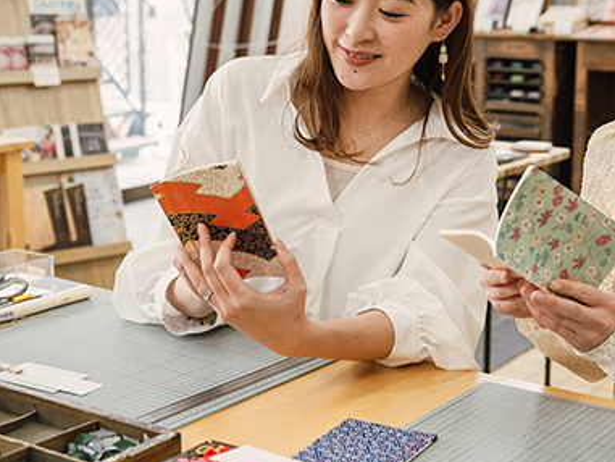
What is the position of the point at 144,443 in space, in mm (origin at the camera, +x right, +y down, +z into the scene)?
(-172, 225, 1092)

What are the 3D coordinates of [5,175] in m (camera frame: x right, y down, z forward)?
(-1.01, -0.19, 3.47)

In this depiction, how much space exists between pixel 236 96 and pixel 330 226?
285 mm

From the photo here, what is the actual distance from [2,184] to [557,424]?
8.72 ft

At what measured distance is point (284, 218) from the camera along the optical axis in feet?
5.55

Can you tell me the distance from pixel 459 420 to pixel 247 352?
402 millimetres

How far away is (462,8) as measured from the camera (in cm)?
167

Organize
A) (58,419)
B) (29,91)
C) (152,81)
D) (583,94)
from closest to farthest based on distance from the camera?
(58,419) → (29,91) → (583,94) → (152,81)

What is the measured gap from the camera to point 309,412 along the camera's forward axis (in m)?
1.31

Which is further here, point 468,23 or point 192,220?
point 468,23

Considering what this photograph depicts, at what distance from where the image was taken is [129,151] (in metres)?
6.18

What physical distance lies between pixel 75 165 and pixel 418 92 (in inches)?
105

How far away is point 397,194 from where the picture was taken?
166cm

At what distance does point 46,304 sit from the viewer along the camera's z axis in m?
1.74

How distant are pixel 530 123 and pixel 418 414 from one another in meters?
4.29

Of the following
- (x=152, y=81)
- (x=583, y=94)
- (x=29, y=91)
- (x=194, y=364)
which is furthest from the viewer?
(x=152, y=81)

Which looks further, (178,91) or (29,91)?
(178,91)

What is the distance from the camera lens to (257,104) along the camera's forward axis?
68.4 inches

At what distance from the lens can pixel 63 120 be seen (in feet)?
13.7

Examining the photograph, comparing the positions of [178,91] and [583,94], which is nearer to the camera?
[583,94]

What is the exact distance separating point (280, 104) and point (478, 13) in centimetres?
407

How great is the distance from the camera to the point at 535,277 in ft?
3.98

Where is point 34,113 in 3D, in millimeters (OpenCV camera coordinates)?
(-1086, -469, 4103)
